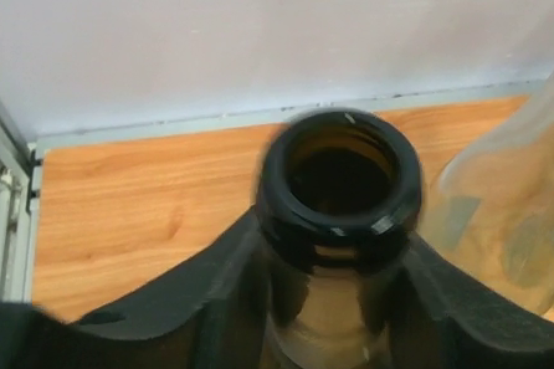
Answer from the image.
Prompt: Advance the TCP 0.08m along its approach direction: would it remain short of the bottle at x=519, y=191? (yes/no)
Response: no

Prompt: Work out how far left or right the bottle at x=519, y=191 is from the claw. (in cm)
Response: right 7.2cm

